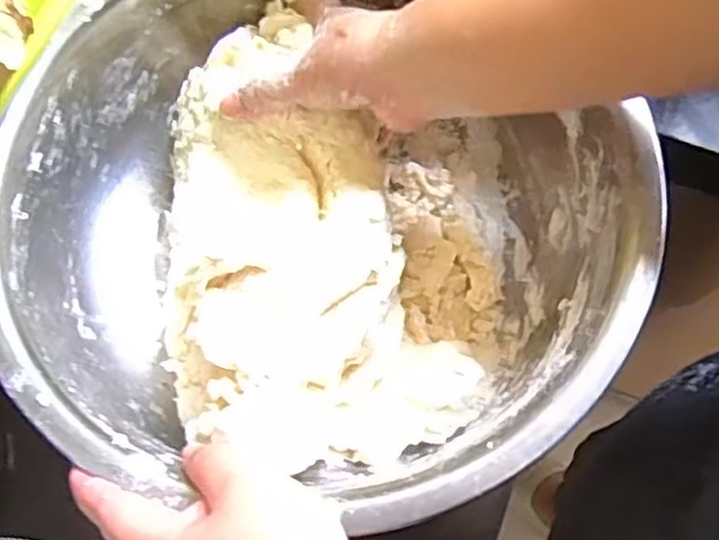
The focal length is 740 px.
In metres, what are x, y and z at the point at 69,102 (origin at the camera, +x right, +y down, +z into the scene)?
(-0.167, -0.096, 0.423)

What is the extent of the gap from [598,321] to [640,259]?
36 mm

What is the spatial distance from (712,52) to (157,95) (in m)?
0.330

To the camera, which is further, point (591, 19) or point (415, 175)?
point (415, 175)

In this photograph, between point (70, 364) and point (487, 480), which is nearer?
point (487, 480)

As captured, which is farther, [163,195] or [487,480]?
[163,195]

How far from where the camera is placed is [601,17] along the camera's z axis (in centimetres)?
30.5

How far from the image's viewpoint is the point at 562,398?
333 mm

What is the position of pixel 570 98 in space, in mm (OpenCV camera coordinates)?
(96, -77, 343)

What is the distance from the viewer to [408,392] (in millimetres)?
398

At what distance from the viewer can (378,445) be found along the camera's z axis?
0.393 meters

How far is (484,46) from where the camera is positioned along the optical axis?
0.335 m

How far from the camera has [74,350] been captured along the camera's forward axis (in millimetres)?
390

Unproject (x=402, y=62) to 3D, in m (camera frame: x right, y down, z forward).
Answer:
(0.020, -0.098, 0.355)

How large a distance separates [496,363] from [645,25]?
199mm

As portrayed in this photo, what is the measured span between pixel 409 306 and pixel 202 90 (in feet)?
0.573

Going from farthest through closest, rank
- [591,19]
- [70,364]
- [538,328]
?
[538,328]
[70,364]
[591,19]

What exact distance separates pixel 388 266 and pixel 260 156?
103mm

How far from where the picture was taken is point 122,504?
1.002 ft

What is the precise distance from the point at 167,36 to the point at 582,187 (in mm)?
284

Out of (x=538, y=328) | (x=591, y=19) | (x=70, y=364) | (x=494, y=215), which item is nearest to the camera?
(x=591, y=19)

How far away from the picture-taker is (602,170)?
393 millimetres

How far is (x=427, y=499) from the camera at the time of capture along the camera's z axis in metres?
0.317
